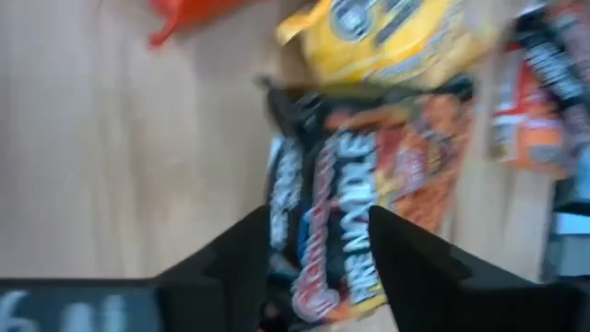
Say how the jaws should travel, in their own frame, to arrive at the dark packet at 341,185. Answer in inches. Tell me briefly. I'd say 0.3 inches right, 0.3 inches up and 0.6 inches forward.
